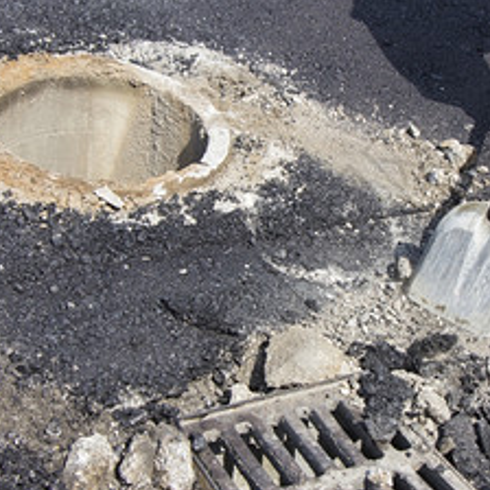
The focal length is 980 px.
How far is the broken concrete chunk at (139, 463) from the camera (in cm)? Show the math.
Edge pixels: (141, 433), (133, 487)
True span ≈ 15.0 cm
Apparent span = √((141 − 133)² + (487 − 433)²) = 55 px
Distance = focal length × true span / apparent span = 980 × 15.0 / 55 = 267.3 cm
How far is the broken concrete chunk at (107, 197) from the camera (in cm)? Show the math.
Edge pixels: (97, 188), (122, 209)
True span ≈ 11.9 cm
Apparent span = √((122 − 97)² + (209 − 188)²) = 33 px
Distance = focal length × true span / apparent span = 980 × 11.9 / 33 = 353.4 cm
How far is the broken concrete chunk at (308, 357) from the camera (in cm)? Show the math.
Edge pixels: (262, 377), (354, 365)
True span ≈ 28.7 cm
Apparent span = √((354 − 262)² + (377 − 365)²) = 93 px
Distance = focal length × true span / apparent span = 980 × 28.7 / 93 = 302.4 cm
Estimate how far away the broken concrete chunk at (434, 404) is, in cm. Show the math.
Edge pixels: (421, 387), (448, 420)
True span ≈ 13.2 cm
Apparent span = √((448 − 421)² + (420 − 387)²) = 43 px
Distance = focal length × true span / apparent span = 980 × 13.2 / 43 = 300.8 cm
